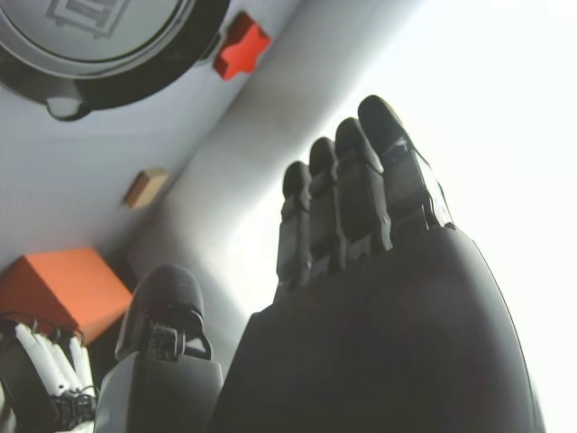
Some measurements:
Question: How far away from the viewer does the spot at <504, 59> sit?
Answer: 0.310 m

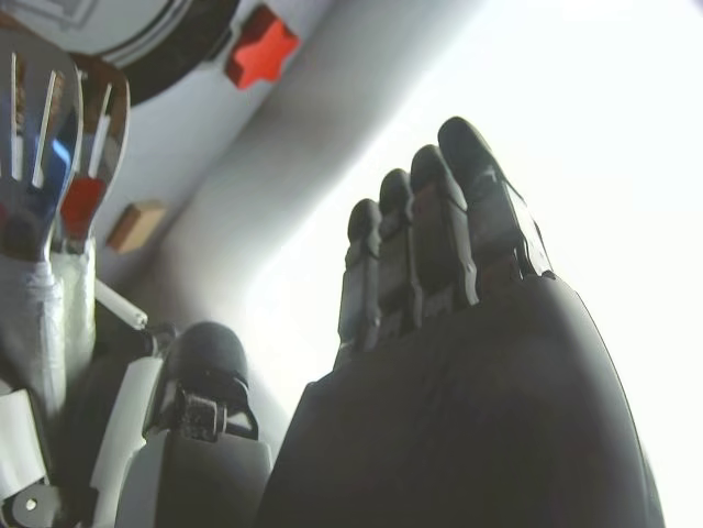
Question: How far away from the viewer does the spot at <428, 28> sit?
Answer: 0.322 m

